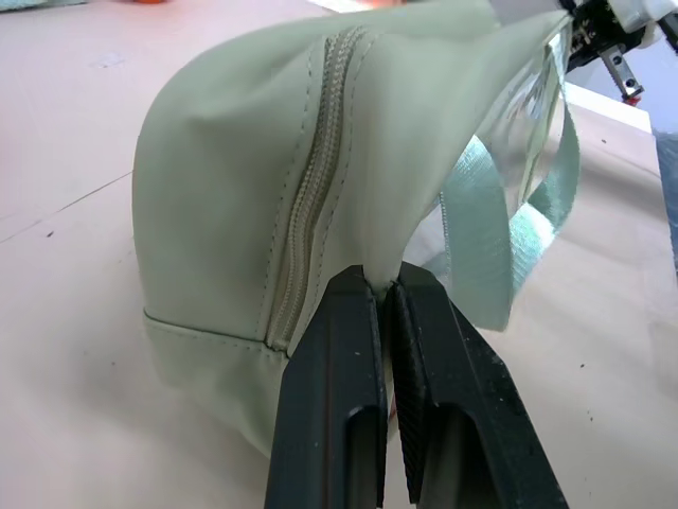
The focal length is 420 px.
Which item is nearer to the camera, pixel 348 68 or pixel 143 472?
pixel 348 68

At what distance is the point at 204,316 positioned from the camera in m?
0.12

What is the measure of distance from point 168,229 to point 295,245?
0.03 meters

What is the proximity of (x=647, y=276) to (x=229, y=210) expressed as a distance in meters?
0.34

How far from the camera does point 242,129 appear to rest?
0.317 ft

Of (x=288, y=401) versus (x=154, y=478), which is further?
(x=154, y=478)

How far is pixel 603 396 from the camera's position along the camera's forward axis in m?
0.23

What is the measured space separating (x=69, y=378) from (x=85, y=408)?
0.02 meters

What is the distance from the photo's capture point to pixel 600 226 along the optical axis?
0.35 meters

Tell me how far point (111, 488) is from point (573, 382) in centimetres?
22.8

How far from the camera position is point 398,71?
8.8cm

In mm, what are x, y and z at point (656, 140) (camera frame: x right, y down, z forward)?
(415, -149, 548)

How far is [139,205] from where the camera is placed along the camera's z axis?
0.11m

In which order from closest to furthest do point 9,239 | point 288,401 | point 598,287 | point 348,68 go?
1. point 288,401
2. point 348,68
3. point 9,239
4. point 598,287

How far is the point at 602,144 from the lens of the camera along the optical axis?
490mm

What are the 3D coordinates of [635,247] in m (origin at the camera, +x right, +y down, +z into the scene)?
(0.242, -0.005, 0.343)

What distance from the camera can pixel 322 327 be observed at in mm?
69

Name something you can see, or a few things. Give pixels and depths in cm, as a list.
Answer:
- zipper (311,180): 10.1 cm
